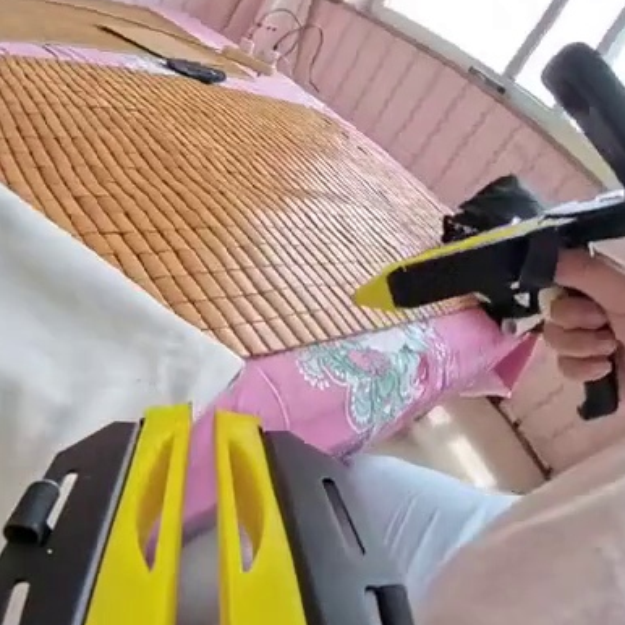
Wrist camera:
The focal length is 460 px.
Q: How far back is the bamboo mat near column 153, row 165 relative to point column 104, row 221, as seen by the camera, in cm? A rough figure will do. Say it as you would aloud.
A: Sixteen centimetres.
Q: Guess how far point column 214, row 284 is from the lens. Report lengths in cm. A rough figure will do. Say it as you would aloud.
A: Fifty-one centimetres.
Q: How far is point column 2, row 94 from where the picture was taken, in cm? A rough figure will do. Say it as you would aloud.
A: Sixty-two centimetres.
